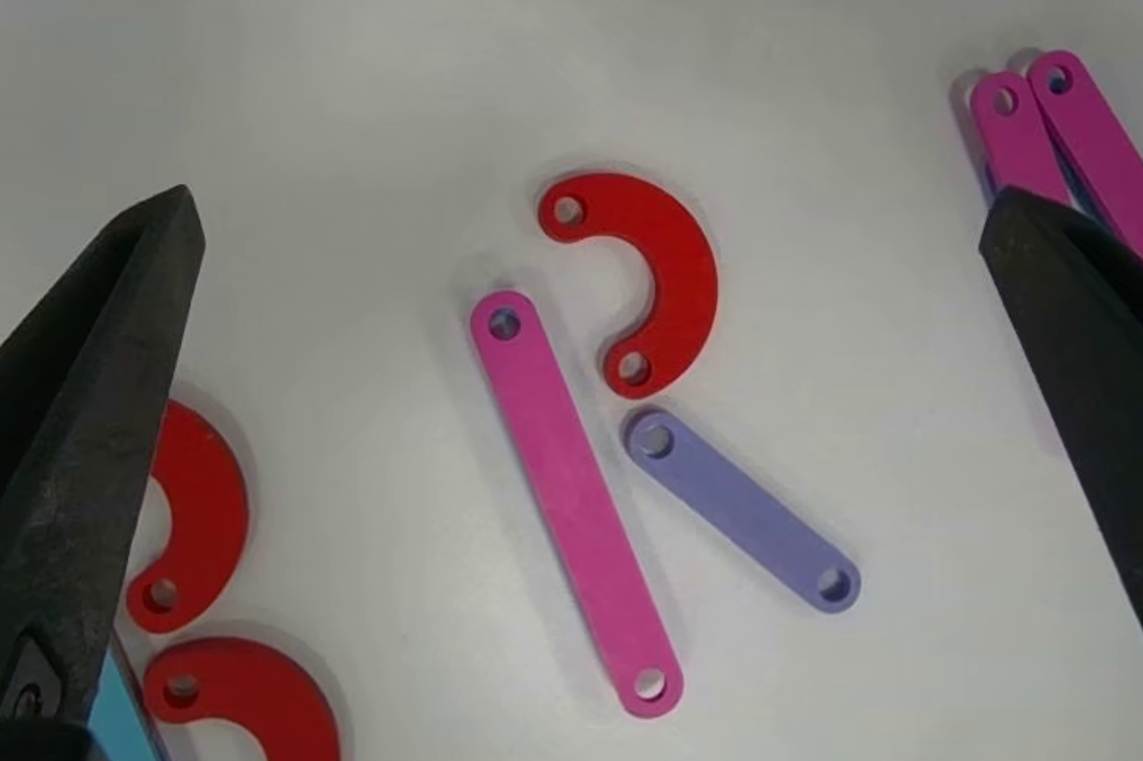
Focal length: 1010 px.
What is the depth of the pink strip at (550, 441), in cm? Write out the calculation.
Real span ~ 13.2 cm
Edge pixels: (491, 294), (661, 714)
Span in the image = sqrt((661 - 491)**2 + (714 - 294)**2) = 453 px
Depth = focal length * real span / span in the image = 1010 * 13.2 / 453 = 29.4 cm
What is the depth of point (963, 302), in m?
0.321
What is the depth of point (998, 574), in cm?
31.8
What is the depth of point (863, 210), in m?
0.318
